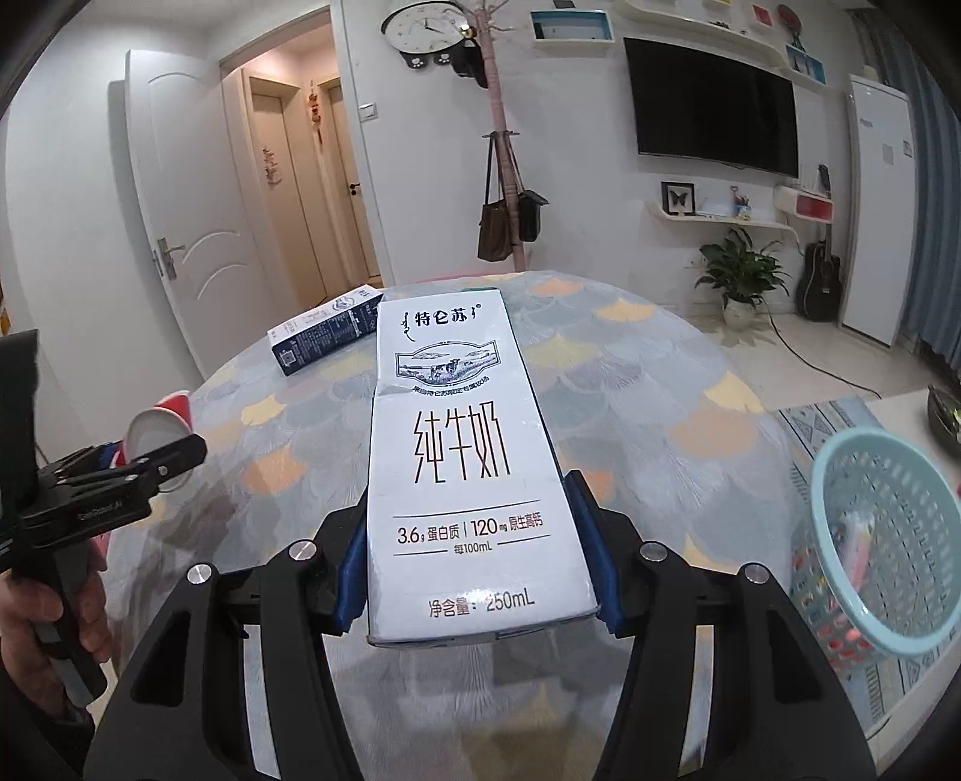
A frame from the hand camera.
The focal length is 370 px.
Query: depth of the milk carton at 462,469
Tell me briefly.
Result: From where the picture was taken, the milk carton at 462,469 is about 10.2 centimetres away.
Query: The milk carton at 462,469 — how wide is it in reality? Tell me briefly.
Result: The physical width of the milk carton at 462,469 comes out to 5.3 centimetres.
